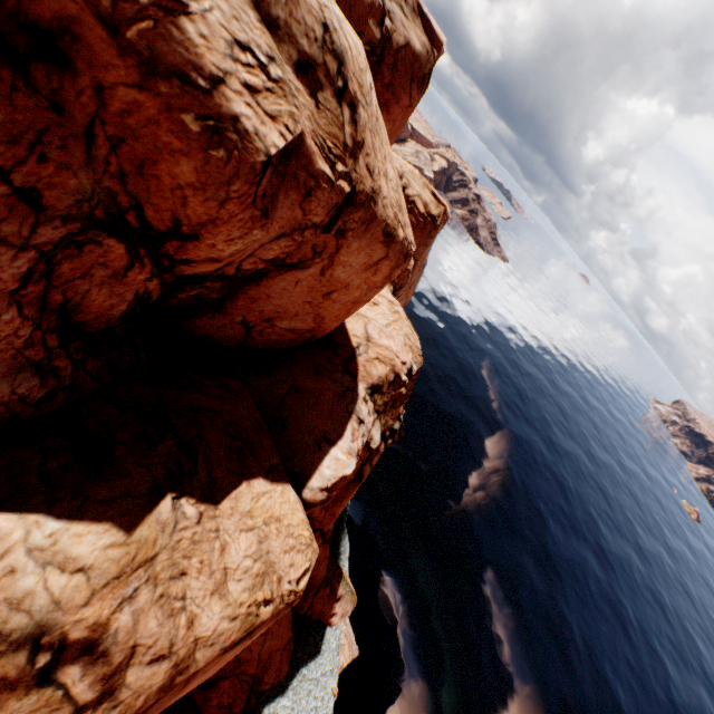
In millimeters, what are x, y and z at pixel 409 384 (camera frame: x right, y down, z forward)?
(3892, 2007, 26219)

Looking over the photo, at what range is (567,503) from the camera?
2493 inches

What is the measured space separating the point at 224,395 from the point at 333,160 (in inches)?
353

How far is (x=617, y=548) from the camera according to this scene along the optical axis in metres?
66.6

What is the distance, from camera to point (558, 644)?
42250 millimetres

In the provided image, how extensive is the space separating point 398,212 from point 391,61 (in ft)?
23.1

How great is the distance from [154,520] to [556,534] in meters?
62.8

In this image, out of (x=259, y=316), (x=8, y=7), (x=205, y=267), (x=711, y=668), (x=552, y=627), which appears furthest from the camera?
(x=711, y=668)

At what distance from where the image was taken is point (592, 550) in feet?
197

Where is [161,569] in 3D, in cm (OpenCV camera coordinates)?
(-508, 551, 926)

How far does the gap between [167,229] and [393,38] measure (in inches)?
588

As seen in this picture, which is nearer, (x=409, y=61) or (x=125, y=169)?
(x=125, y=169)

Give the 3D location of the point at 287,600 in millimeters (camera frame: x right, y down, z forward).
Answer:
(-2588, 9047, 13250)

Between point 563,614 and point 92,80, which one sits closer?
point 92,80

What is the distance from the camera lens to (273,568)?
12.9 meters

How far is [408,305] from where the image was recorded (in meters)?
65.4

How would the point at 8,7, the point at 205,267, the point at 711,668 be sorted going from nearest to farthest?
1. the point at 8,7
2. the point at 205,267
3. the point at 711,668

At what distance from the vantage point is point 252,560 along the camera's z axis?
1211 centimetres

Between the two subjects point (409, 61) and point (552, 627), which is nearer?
point (409, 61)

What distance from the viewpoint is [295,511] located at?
15102 mm

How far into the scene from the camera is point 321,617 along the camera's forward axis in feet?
85.7

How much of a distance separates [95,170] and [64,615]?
9.06 m

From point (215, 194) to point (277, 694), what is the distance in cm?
2749
